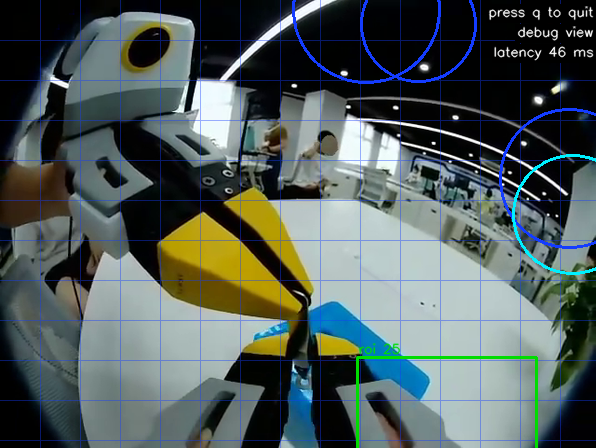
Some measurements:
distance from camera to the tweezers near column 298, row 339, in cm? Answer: 8
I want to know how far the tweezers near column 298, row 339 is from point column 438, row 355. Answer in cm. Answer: 30
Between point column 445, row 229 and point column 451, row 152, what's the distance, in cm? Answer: 378
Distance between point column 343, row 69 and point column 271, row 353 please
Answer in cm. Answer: 377
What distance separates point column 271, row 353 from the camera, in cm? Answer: 8
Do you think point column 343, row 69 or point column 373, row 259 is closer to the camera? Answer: point column 373, row 259
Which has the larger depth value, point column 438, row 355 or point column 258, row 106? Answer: point column 258, row 106
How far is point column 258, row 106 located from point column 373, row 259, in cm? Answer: 179
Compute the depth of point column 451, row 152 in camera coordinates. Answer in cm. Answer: 398
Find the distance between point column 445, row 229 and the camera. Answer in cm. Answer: 210
